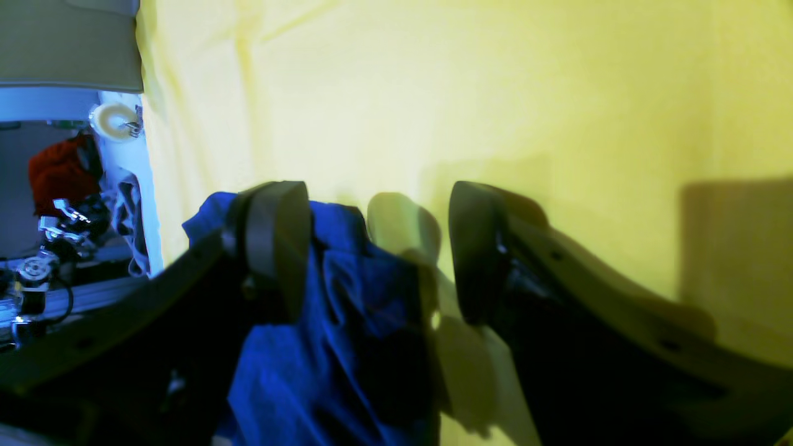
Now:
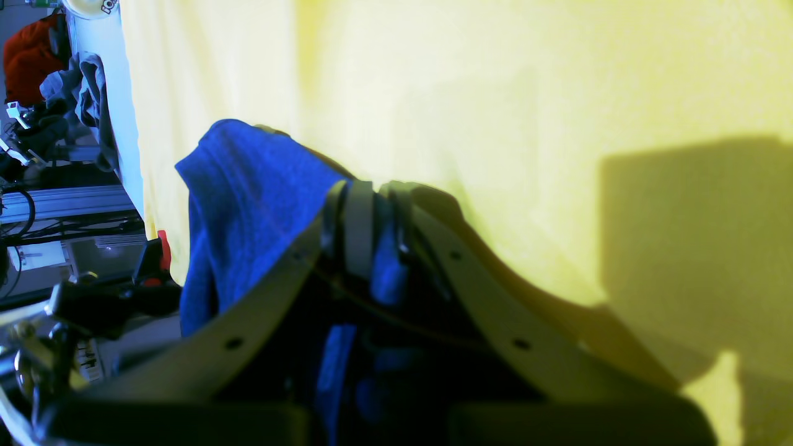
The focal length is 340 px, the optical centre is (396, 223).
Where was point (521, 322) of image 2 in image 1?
on the gripper
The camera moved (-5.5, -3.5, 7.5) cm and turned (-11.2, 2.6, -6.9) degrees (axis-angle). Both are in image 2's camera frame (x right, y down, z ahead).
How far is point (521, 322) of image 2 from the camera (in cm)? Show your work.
Match in image 1: it moves with the camera, so can't triangulate
Depth ~ 6.9 cm
